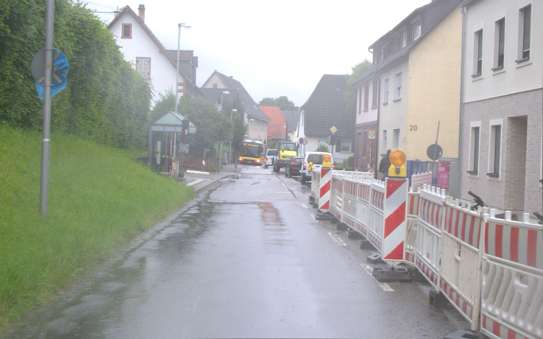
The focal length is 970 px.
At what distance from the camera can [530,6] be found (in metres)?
24.0

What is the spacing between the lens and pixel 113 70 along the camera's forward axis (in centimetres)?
3457

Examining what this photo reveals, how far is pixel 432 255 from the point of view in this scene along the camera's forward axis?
458 inches

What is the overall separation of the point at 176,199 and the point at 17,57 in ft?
20.3

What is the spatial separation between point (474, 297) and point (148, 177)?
22653 mm

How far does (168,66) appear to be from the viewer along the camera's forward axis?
71473 millimetres

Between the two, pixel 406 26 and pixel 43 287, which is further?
pixel 406 26

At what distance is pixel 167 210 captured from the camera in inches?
897

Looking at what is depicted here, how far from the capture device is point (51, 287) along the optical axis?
33.3 ft

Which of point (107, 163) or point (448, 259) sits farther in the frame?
point (107, 163)

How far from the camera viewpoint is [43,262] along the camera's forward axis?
10547 mm

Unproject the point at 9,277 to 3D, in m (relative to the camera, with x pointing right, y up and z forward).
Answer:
(-2.50, -1.07, 9.34)

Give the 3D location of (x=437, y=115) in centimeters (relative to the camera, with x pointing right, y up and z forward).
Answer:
(812, 243, 4675)

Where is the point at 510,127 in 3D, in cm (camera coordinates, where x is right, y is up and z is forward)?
(629, 100, 2531)

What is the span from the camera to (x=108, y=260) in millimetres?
13604

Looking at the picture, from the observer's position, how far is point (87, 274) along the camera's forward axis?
1213 centimetres

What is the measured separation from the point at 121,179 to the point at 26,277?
1605cm

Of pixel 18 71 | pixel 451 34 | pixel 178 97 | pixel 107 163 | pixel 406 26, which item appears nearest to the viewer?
pixel 18 71

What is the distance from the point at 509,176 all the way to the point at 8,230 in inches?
648

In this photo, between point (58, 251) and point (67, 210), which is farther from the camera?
point (67, 210)

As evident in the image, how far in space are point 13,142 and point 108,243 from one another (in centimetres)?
689

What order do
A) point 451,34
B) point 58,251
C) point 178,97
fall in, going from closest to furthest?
point 58,251 → point 451,34 → point 178,97

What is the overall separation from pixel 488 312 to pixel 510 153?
18.2 meters
